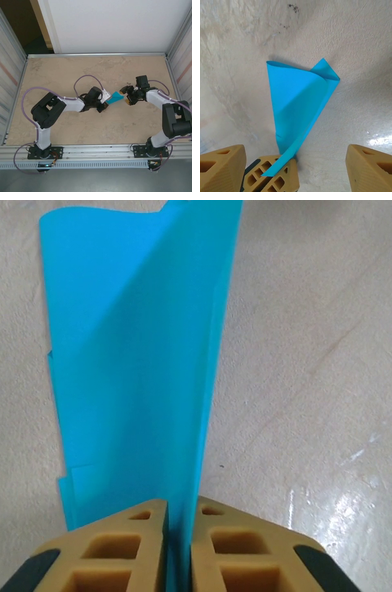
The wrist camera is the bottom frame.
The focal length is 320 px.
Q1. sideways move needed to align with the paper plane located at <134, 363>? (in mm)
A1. Left: 14 millimetres.

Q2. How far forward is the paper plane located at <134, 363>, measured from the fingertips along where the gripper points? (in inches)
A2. 1.5 inches.

